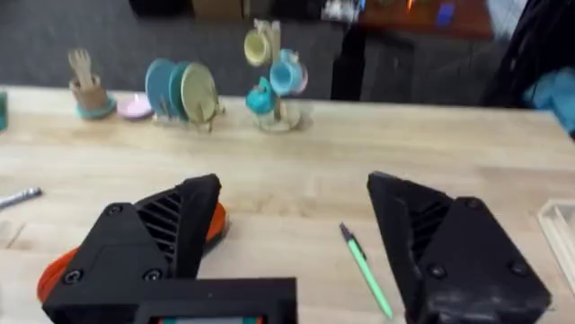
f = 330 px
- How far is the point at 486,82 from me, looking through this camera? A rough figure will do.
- 86 in
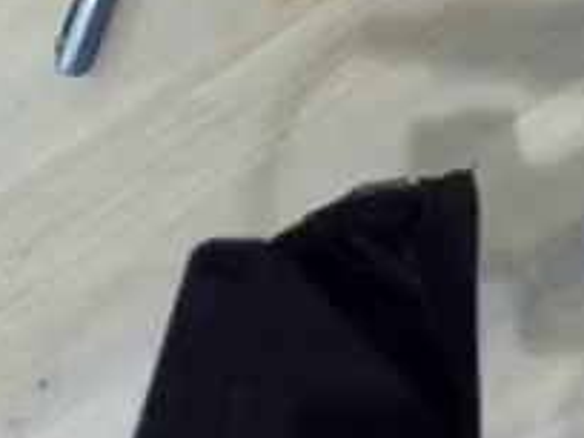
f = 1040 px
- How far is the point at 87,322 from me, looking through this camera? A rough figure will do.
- 18 in
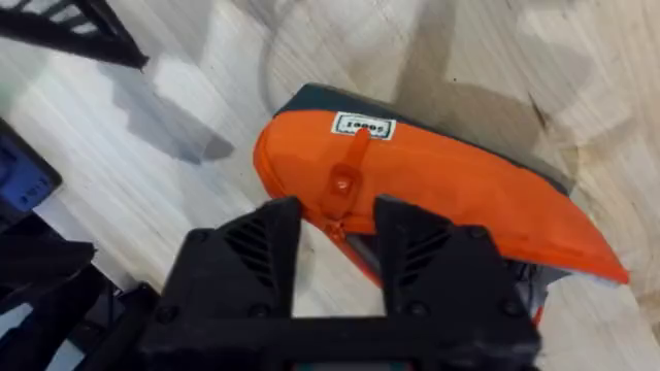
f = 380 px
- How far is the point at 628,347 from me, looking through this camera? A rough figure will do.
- 13 in
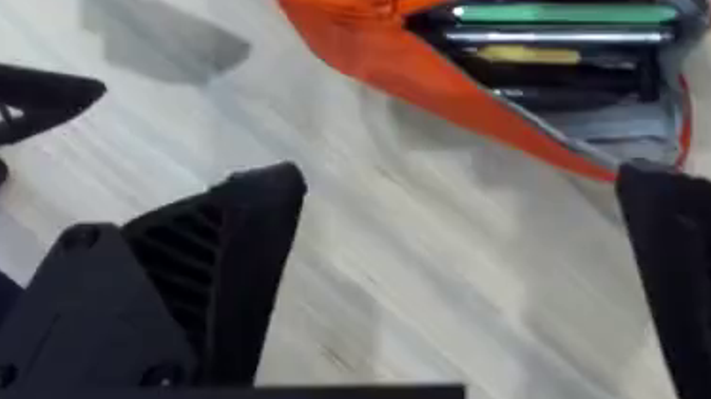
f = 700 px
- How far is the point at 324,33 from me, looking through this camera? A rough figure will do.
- 14 in
